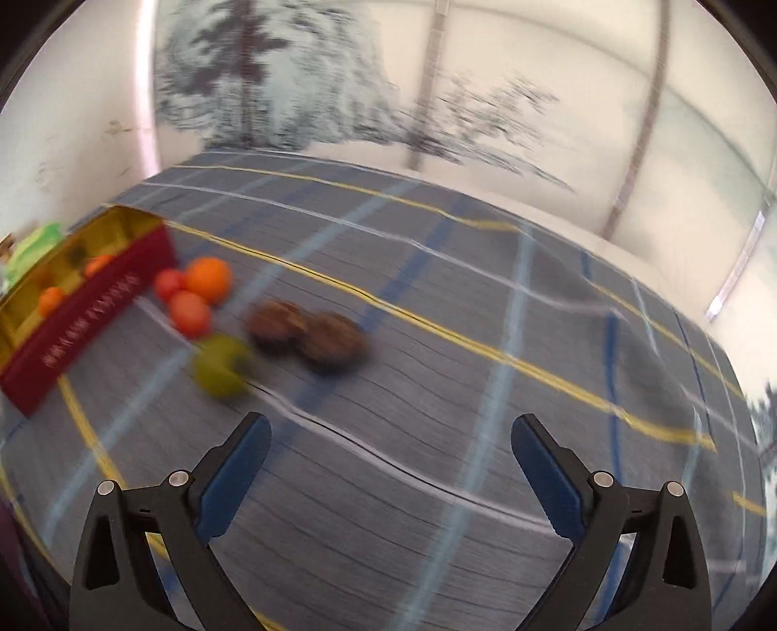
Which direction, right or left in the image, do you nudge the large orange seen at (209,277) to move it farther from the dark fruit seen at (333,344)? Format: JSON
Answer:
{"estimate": "left"}
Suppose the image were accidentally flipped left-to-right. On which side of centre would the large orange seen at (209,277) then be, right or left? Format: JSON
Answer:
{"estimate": "right"}
